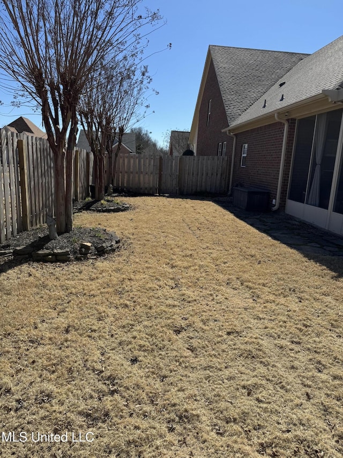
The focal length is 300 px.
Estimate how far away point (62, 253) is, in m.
4.574
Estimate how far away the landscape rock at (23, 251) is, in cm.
454.7
